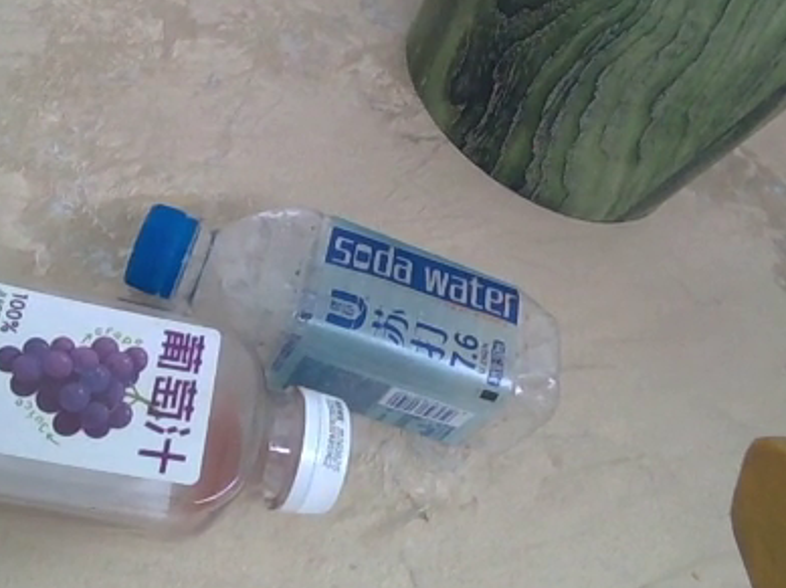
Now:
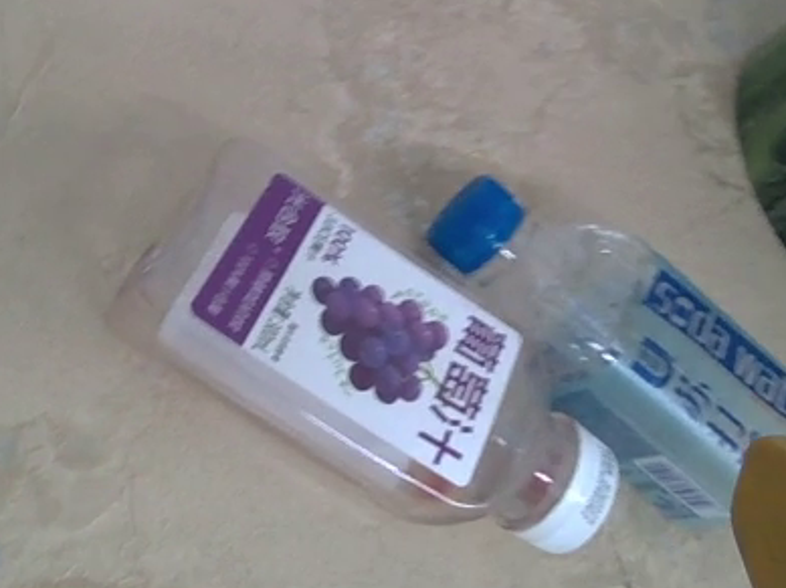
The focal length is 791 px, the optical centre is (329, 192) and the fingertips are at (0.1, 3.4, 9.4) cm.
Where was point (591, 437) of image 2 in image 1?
[319, 396]
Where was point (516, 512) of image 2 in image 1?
[273, 490]
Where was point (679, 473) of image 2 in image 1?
[415, 396]
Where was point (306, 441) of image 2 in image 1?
[46, 505]
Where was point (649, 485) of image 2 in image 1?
[405, 419]
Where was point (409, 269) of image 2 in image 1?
[93, 311]
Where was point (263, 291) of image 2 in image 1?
out of view
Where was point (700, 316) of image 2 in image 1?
[380, 254]
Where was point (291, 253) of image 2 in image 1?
out of view
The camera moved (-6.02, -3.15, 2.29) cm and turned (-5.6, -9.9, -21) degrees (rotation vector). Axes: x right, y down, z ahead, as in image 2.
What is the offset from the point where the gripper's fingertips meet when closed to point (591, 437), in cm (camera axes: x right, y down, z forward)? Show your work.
Same point in image 1: (319, 396)
Lens distortion: small
Corrected for the turn = (319, 396) rotated by (5.6, 9.9, 21) degrees = (395, 325)
Disparity in x = 395 - 591 = -196 px
Pixels from centre = 395 - 329 = 66 px
Depth = (focal length · move right - pixels from centre · move ahead) / disparity = (791 · (-6.02) - 66 · 2.29) / (-196) = (-4761.82 - 151.14) / (-196) = -4912.96 / (-196) = 25.1 cm
Right of the camera = (x - centre x) · depth / focal length = (591 - 329) · 25.1 / 791 = 8.3 cm
Down from the camera = (y - centre y) · depth / focal length = (437 - 192) · 25.1 / 791 = 7.8 cm
Offset = (right, down, depth) - fingertips = (8.3, 7.8, 25.1) - (0.1, 3.4, 9.4) = (8.2, 4.4, 15.7) cm
Would closing now pinch that exact spot? no
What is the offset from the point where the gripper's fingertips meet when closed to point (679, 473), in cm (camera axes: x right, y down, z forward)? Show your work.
Same point in image 1: (415, 396)
Lens distortion: small
Corrected for the turn = (415, 396) rotated by (5.6, 9.9, 21) degrees = (484, 363)
Disparity in x = 484 - 679 = -195 px
Pixels from centre = 484 - 329 = 155 px
Depth = (focal length · move right - pixels from centre · move ahead) / disparity = (791 · (-6.02) - 155 · 2.29) / (-195) = (-4761.82 - 354.95) / (-195) = -5116.77 / (-195) = 26.2 cm
Right of the camera ≈ 11.8 cm
Down from the camera ≈ 9.4 cm
Offset = (right, down, depth) - fingertips = (11.8, 9.4, 26.2) - (0.1, 3.4, 9.4) = (11.7, 6.0, 16.8) cm
Would closing now pinch that exact spot? no
